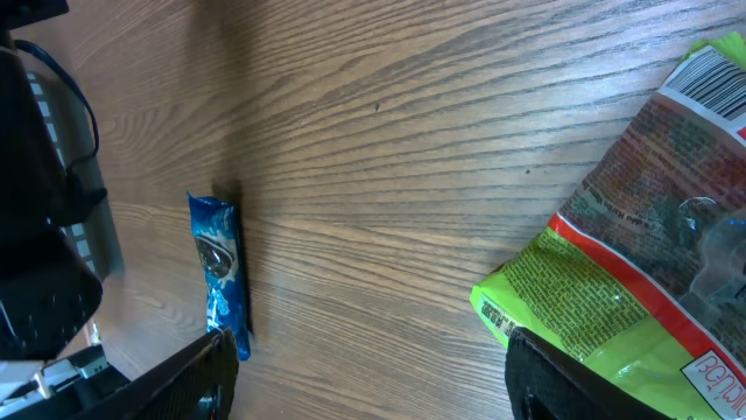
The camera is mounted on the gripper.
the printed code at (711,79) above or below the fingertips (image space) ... Above
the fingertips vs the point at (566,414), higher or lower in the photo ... Higher
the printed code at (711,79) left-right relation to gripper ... Right
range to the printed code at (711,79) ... 13 centimetres
